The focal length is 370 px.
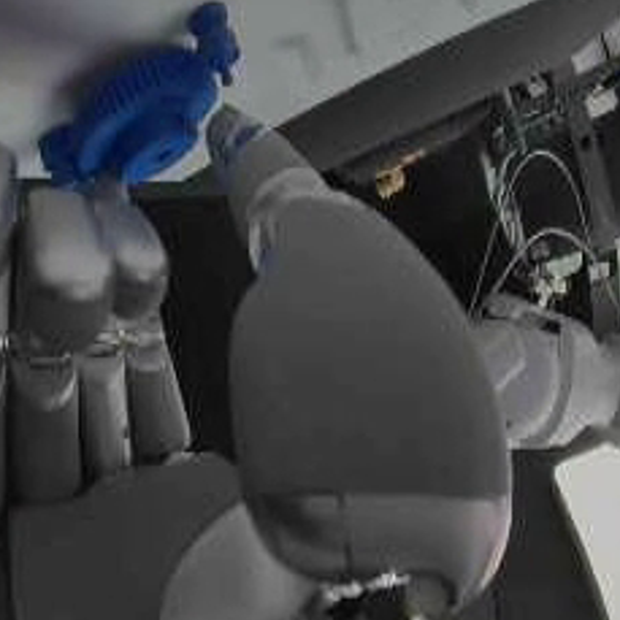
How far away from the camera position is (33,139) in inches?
4.28

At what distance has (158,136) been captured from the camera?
10.7 cm

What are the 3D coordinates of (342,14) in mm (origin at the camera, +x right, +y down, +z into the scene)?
(20, -97, 136)

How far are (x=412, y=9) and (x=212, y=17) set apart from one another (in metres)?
0.099

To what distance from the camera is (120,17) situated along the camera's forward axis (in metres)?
0.078

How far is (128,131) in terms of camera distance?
0.103m

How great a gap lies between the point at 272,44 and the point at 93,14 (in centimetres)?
8.3

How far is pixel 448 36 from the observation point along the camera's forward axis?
209 millimetres

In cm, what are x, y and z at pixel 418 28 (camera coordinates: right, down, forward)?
(6.5, -11.4, 17.1)

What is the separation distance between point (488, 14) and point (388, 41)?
0.085 metres

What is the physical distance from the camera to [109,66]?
0.316 feet

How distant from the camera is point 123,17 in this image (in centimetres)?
7.9

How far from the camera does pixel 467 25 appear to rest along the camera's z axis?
7.97 inches

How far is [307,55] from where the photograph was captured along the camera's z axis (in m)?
0.163

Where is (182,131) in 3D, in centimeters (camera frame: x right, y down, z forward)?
(-4.1, -4.9, 11.1)

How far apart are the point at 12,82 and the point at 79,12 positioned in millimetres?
32
